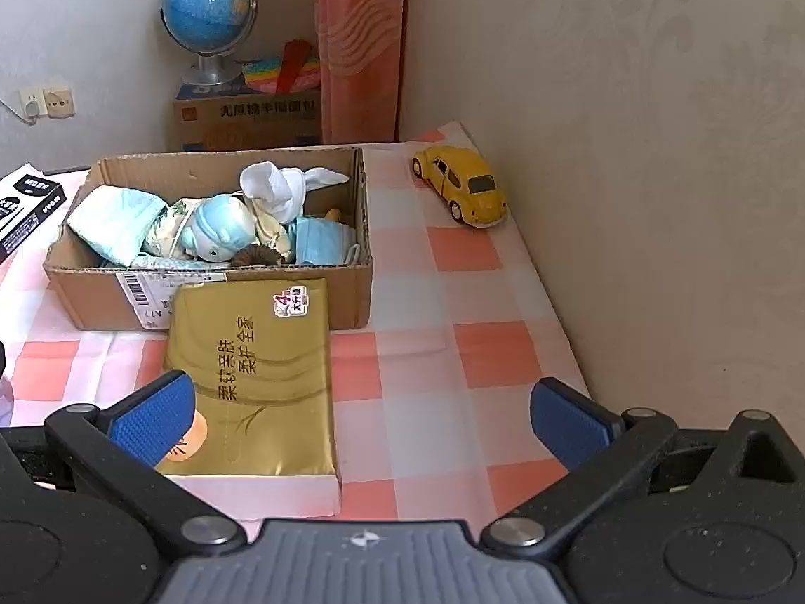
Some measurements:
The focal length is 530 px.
Measured across, the yellow toy car comes to 0.05 m.
The vector from the yellow toy car near (458,173) to the cardboard box near (100,297) has a length of 0.31 m.
